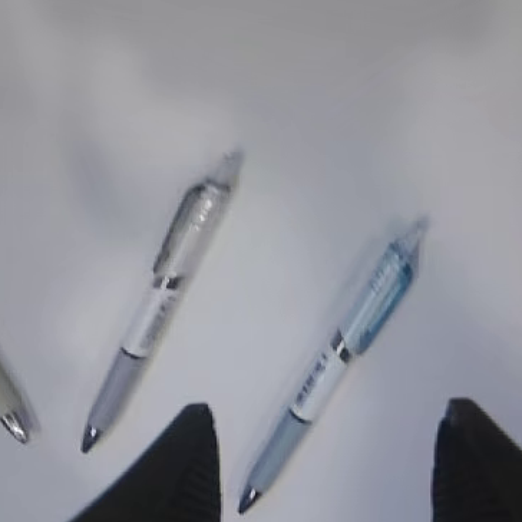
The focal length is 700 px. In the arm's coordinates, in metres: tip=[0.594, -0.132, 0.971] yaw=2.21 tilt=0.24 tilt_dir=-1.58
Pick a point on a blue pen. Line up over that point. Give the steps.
Blue pen: at (342, 352)
Spot straight below the gripper: (394, 221)
Gap right in the picture ≈ -0.019 m
Gap up in the picture ≈ -0.052 m
Picture right, in the arm's axes = (cos(yaw), sin(yaw)) = (cos(2.21), sin(2.21)) = (-0.597, 0.803)
Picture up, in the arm's axes = (-sin(yaw), cos(yaw)) = (-0.803, -0.597)
Move = gap right × picture right + gap up × picture up = -0.019 × (-0.597, 0.803) + (-0.052) × (-0.803, -0.597) = (0.053, 0.016) m
Target = tip + move = (0.594, -0.132) + (0.053, 0.016) = (0.647, -0.116) m
Distance to move = √(0.053² + 0.016²) = 0.055 m
Lined up already (within 0.02 m)? 0.055 ≥ 0.02, so no
